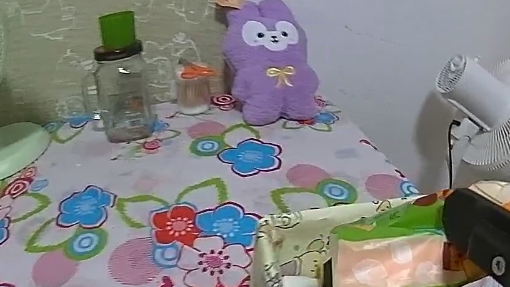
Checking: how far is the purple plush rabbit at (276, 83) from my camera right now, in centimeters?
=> 56.8
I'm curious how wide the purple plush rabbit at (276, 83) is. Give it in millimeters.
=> 120
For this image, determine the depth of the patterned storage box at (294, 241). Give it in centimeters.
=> 25.6
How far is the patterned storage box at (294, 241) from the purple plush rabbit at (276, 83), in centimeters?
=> 37.0
